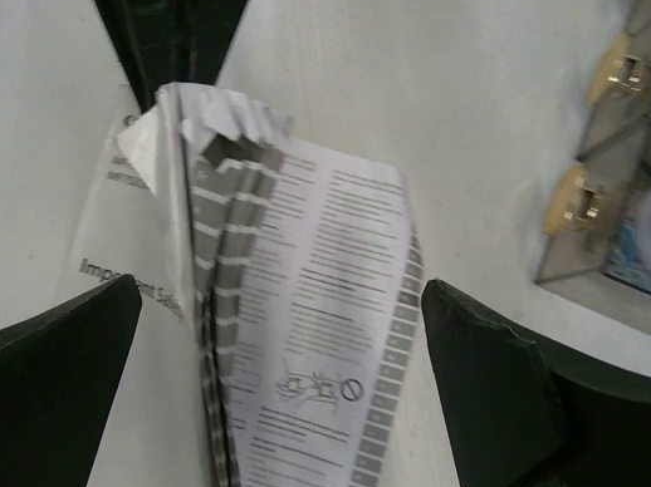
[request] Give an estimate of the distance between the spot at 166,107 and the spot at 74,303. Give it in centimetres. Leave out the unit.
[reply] 5.3
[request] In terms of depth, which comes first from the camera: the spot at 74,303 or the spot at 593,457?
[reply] spot at 593,457
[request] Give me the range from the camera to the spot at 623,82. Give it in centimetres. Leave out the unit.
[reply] 26.5
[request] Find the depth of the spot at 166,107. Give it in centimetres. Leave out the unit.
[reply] 11.6
